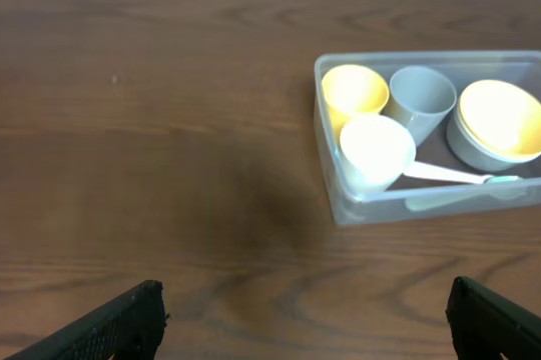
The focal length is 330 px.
**If I want the jaws centered on the yellow cup at [354, 85] vertically in the wrist view, how far up or down do I go? (Unit: m)**
up: 0.004

**Along the tool's pointing axis, how far past the tip is the yellow cup at [354, 85]? (Unit: m) Leave out the unit.**
0.325

**Which way must you shift to be aligned with the yellow cup at [354, 85]: left or right?**
right

